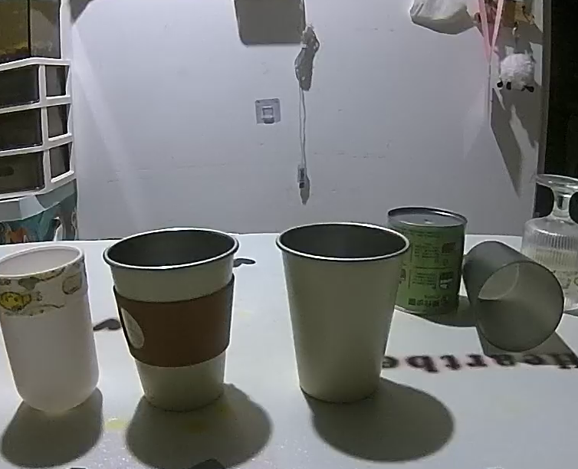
Operator: If I'm looking through this camera, how far away is the spot at pixel (250, 399)? Use a full sentence.
Robot: The spot at pixel (250, 399) lies at roughly 36.9 centimeters from the camera.
Operator: depth check: the dark grey cup seen at (514, 293) vs the green can seen at (428, 261), which is farther
Use a full sentence.
Robot: Comparing the dark grey cup seen at (514, 293) with the green can seen at (428, 261), the object at greater depth is the green can.
Operator: Not the pixel distance, the real one: how far is the dark grey cup seen at (514, 293) from the spot at pixel (470, 437)? Use a full sentence.
Robot: The actual distance between the dark grey cup seen at (514, 293) and the spot at pixel (470, 437) is close to 14.5 centimeters.
Operator: what depth is the spot at pixel (568, 447) at
Use a full sentence.
Robot: Looking through the camera, the spot at pixel (568, 447) is about 30.6 centimeters away.
